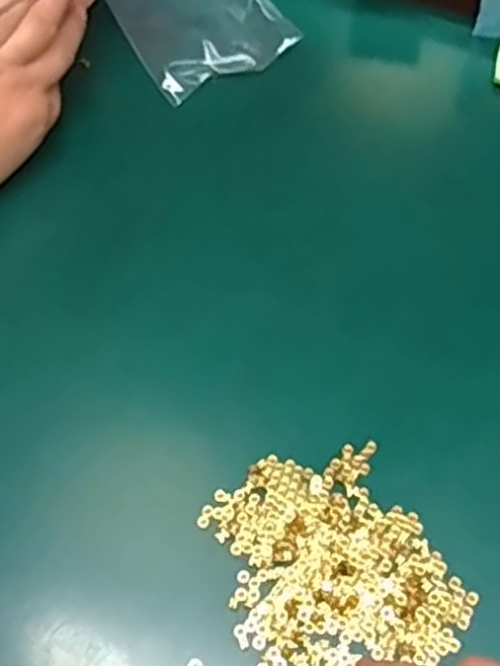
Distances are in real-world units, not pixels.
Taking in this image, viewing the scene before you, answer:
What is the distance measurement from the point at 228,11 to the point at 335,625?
40.0 cm

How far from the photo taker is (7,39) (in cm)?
44.4

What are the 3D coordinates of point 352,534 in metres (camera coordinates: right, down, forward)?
(0.046, 0.090, 0.348)

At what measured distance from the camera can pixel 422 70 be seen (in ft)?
1.744

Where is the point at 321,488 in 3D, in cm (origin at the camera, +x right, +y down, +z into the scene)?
(3.3, 7.2, 36.1)

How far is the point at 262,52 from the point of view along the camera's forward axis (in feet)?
1.726

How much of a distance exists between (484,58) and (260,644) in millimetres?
402

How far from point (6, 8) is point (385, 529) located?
0.339 metres

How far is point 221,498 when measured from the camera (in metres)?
0.362

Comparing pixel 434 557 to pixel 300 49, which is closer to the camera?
pixel 434 557

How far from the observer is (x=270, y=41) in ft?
1.731

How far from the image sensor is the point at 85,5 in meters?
0.527

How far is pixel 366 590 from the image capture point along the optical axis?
334 mm

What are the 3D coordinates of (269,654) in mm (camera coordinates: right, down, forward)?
(8, 135, 321)

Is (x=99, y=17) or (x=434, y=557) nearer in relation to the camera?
(x=434, y=557)

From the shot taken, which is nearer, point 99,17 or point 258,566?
point 258,566

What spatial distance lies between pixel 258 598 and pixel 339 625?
3.7cm

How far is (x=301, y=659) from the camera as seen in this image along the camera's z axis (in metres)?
0.319

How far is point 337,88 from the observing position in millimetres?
522

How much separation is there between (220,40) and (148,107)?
68 millimetres

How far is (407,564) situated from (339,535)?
1.27 inches
